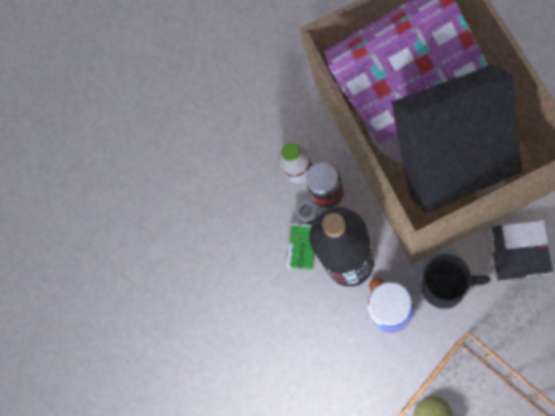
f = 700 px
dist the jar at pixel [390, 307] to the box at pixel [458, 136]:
284 millimeters
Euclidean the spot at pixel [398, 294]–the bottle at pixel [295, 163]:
293 millimeters
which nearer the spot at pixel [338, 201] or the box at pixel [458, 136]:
the box at pixel [458, 136]
